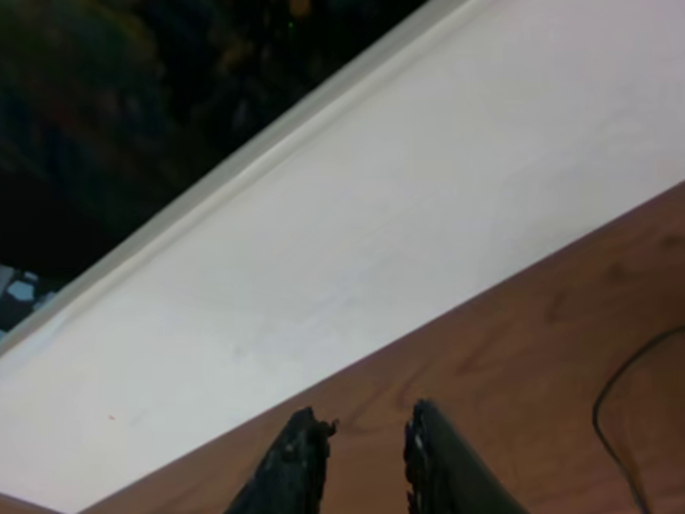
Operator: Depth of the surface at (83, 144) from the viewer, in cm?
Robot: approximately 166.1 centimetres
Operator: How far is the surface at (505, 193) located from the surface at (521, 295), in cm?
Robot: approximately 15.7 centimetres
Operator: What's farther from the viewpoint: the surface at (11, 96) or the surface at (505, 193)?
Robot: the surface at (11, 96)
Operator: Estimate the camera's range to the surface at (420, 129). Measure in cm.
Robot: approximately 57.6 centimetres
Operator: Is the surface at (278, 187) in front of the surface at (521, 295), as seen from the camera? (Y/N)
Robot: Y
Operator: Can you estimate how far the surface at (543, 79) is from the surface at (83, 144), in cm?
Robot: approximately 154.5 centimetres
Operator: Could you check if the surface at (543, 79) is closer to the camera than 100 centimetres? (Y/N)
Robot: Y
